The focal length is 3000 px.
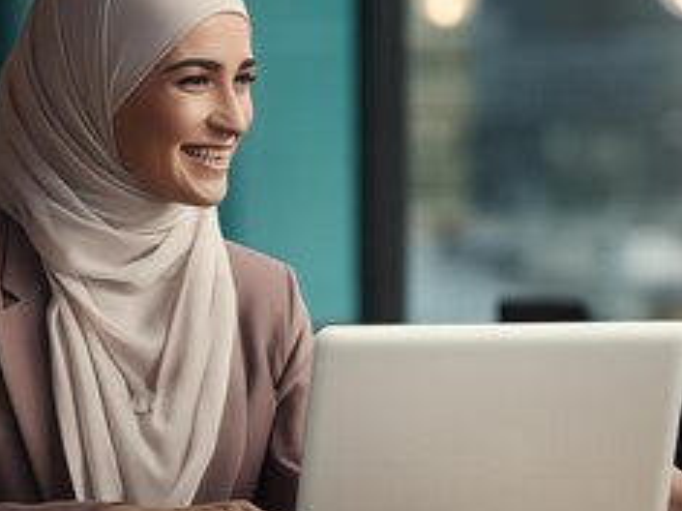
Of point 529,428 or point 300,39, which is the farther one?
point 300,39

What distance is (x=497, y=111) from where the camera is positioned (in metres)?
6.67

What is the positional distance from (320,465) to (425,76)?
3907mm

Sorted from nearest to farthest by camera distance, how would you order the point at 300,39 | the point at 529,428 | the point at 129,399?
the point at 529,428 < the point at 129,399 < the point at 300,39

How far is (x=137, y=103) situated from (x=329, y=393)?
706 mm

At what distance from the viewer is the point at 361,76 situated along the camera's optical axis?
19.7 ft

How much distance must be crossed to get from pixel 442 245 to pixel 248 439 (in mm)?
3203

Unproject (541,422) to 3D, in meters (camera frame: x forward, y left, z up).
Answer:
(2.45, -0.16, -0.14)

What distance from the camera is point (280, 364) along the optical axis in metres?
3.12

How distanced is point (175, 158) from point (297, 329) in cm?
27

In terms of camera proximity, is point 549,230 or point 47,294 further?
point 549,230

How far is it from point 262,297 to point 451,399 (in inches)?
29.5

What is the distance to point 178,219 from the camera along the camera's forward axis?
3052 mm

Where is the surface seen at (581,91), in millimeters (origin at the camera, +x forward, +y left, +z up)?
(6922, -557, 380)

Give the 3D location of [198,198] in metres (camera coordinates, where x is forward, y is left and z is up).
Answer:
(2.98, 0.14, 0.06)

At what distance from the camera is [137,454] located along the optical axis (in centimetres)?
296

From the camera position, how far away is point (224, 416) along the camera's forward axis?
3044 millimetres

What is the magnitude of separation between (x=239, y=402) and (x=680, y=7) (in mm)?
3834

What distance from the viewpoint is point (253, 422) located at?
3.07 m

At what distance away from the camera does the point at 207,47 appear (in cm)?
301

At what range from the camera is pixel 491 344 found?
7.90 feet

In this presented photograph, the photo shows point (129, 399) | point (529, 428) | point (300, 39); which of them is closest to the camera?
point (529, 428)

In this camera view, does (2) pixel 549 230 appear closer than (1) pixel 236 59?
No
